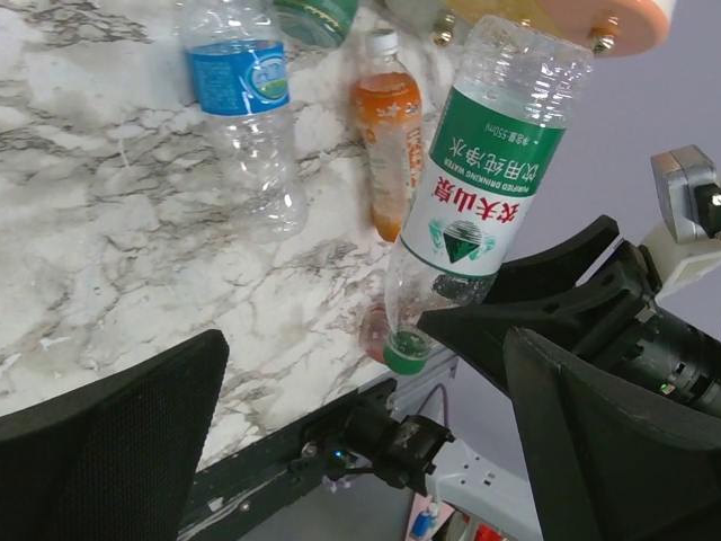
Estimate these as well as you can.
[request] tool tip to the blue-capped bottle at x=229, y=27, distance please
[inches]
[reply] 11.2 inches
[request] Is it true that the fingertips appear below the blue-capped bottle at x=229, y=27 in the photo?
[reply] yes
